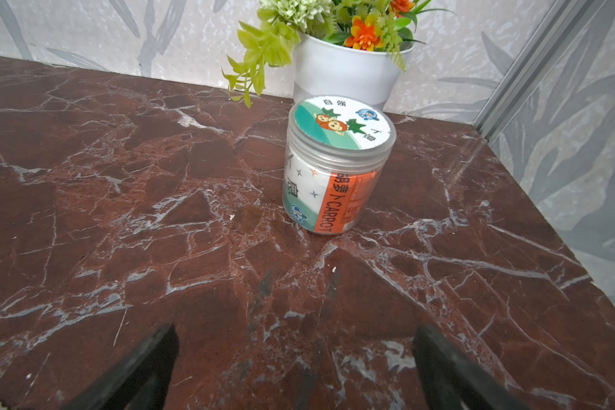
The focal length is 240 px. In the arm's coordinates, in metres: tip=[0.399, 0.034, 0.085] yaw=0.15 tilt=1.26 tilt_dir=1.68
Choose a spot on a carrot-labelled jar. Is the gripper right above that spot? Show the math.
Carrot-labelled jar: at (337, 175)
Going straight down, the gripper lands at: (276, 380)
Gap right in the image: about 0.037 m
Gap up in the image: about 0.104 m
Image right, in the arm's axes = (cos(yaw), sin(yaw)) = (cos(0.15), sin(0.15)) = (0.989, 0.149)
Image up, in the arm's axes = (-sin(yaw), cos(yaw)) = (-0.149, 0.989)
Move = gap right * image right + gap up * image up = 0.037 * (0.989, 0.149) + 0.104 * (-0.149, 0.989) = (0.021, 0.108) m
Target = tip + move = (0.399, 0.034) + (0.021, 0.108) = (0.420, 0.142) m
Length of the move = sqrt(0.021^2 + 0.108^2) = 0.110 m
Lined up (within 0.02 m)? 0.110 >= 0.02, so no
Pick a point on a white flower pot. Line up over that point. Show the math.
White flower pot: at (344, 71)
Going straight down, the gripper lands at: (276, 380)
Gap right in the image: about 0.050 m
Gap up in the image: about 0.204 m
Image right, in the arm's axes = (cos(yaw), sin(yaw)) = (cos(0.15), sin(0.15)) = (0.989, 0.149)
Image up, in the arm's axes = (-sin(yaw), cos(yaw)) = (-0.149, 0.989)
Move = gap right * image right + gap up * image up = 0.050 * (0.989, 0.149) + 0.204 * (-0.149, 0.989) = (0.019, 0.209) m
Target = tip + move = (0.399, 0.034) + (0.019, 0.209) = (0.418, 0.243) m
Length of the move = sqrt(0.019^2 + 0.209^2) = 0.210 m
Lined up to begin with (within 0.02 m)? 0.210 >= 0.02, so no
